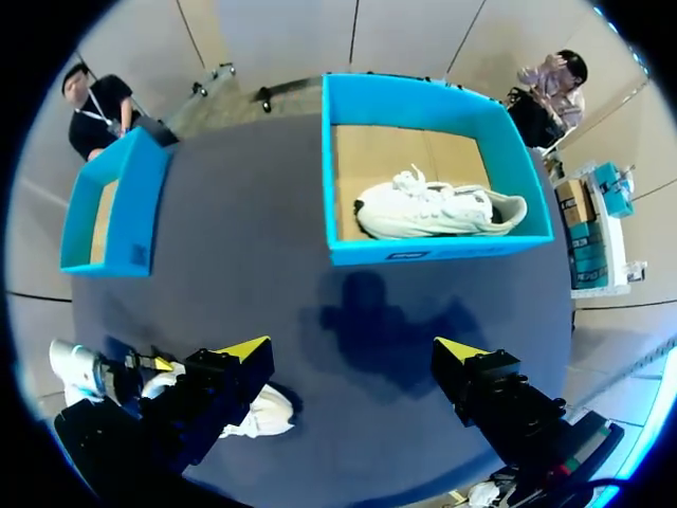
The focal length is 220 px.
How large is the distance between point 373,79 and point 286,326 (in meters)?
0.446

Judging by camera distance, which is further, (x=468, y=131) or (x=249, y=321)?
(x=468, y=131)

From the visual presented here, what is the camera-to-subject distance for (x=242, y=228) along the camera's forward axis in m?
0.365

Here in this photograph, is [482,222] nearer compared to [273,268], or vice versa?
[482,222]

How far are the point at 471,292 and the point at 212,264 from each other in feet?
1.605

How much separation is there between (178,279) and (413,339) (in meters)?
0.459

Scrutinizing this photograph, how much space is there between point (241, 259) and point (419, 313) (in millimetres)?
325

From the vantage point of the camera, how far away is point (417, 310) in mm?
369

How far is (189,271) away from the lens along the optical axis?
343 mm

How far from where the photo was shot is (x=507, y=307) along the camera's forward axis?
385 mm

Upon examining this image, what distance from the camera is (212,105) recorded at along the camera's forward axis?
1.254m

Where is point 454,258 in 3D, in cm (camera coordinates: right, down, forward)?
(19.0, -0.3, 38.9)

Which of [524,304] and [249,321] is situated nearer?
[249,321]

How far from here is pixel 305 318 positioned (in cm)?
35.2

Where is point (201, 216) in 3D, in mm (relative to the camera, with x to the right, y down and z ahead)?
(-300, -87, 360)

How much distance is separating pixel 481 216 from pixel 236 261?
40.2 centimetres

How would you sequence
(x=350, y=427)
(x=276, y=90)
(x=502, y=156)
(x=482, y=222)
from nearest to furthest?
1. (x=482, y=222)
2. (x=350, y=427)
3. (x=502, y=156)
4. (x=276, y=90)

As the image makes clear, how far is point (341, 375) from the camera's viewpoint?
0.342 meters

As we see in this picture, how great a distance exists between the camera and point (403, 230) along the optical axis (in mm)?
319

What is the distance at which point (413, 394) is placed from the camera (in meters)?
0.346

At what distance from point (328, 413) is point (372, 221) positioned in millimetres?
338

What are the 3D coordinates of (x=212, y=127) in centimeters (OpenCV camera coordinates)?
(-107.9, -101.4, 122.3)

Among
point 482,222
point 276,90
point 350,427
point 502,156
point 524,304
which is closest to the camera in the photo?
point 482,222
